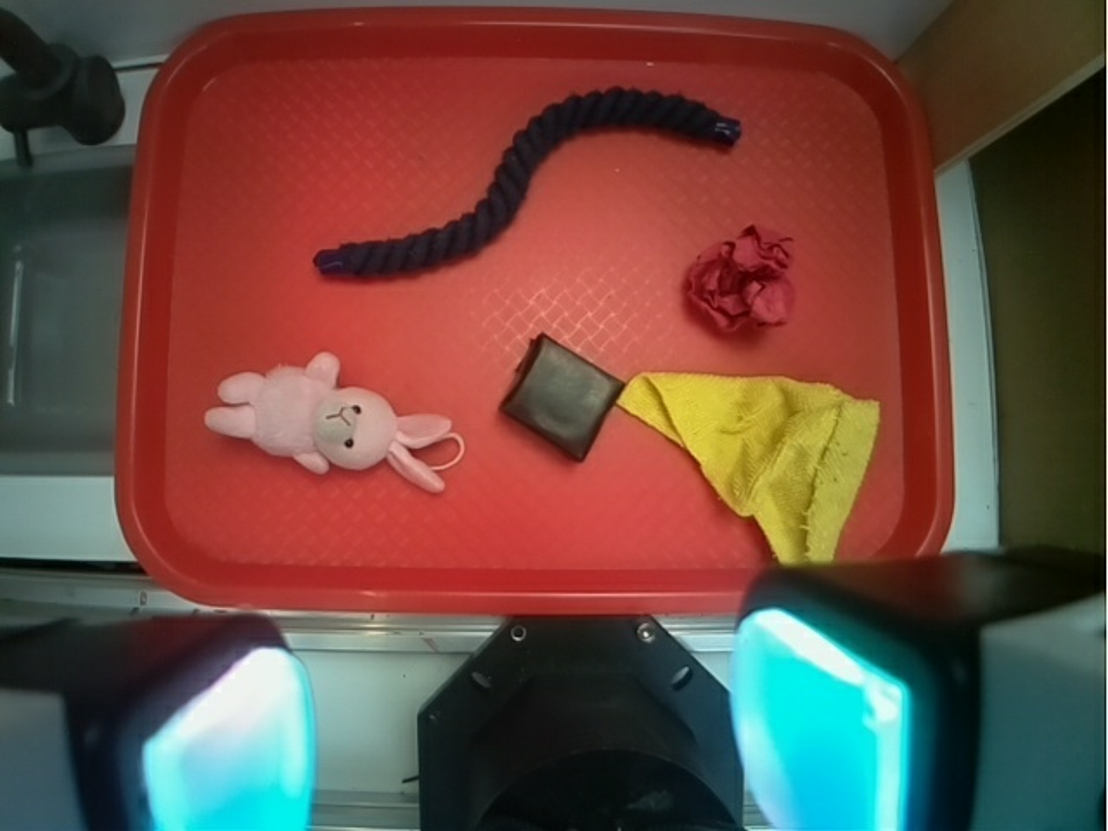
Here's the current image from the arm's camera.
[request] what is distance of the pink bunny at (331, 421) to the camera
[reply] I'd estimate 225 mm.
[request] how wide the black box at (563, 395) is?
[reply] About 41 mm across.
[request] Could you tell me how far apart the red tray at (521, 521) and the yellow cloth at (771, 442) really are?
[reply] Looks like 118 mm.
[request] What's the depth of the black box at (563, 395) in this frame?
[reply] Close to 239 mm.
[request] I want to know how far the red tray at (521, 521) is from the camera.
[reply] 256 mm, roughly.
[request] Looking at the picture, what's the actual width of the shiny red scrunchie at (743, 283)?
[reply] 44 mm
